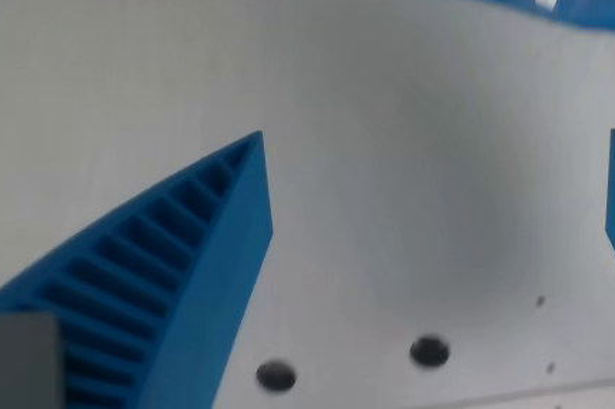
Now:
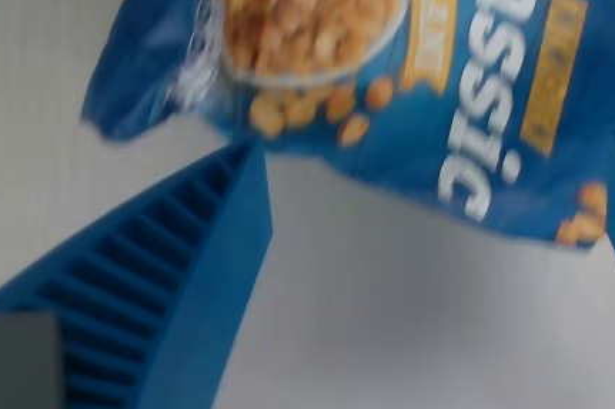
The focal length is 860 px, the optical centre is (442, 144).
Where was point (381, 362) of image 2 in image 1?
[457, 189]
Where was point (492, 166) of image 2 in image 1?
out of view
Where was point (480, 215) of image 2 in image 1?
[550, 4]
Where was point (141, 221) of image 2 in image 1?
on the gripper
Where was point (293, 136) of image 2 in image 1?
out of view
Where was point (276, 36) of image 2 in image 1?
out of view
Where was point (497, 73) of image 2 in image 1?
out of view
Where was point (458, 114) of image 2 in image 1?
out of view
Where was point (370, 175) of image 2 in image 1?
out of view
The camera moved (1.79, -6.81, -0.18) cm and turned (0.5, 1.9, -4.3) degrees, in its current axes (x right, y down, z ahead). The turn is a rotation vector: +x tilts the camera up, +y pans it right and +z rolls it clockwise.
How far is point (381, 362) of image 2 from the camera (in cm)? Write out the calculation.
In image 1: (457, 189)
Lens distortion: small
Corrected for the turn = (457, 189) rotated by (-0.5, -1.9, 4.3) degrees = (425, 196)
Shift in y = 196 - 362 = -166 px
Pixels from centre = 196 - 144 = 52 px
Depth = (focal length × move down - pixels from centre × move ahead) / shift = (860 × (-6.81) - 52 × (-0.18)) / (-166) = (-5856.6 - (-9.36)) / (-166) = -5847.24 / (-166) = 35.2 cm
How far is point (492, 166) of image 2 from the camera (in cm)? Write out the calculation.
In image 1: out of view, so can't triangulate
Estimated depth ≈ 29.6 cm
